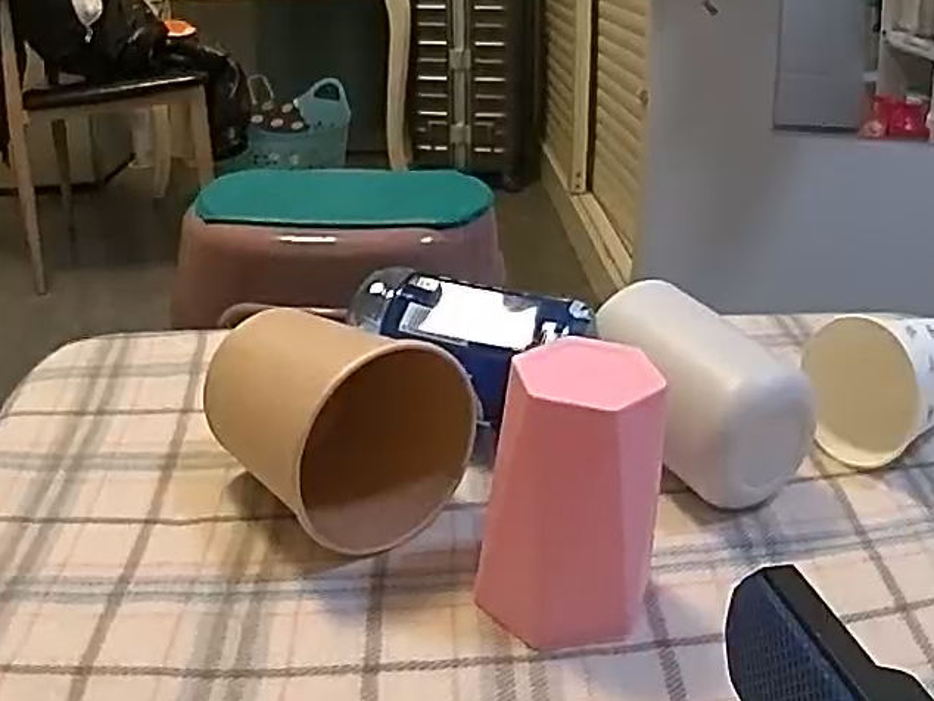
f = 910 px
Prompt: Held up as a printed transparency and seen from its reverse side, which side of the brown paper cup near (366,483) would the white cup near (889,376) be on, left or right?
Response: left

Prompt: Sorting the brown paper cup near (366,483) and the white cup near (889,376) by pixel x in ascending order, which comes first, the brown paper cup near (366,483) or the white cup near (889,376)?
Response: the brown paper cup

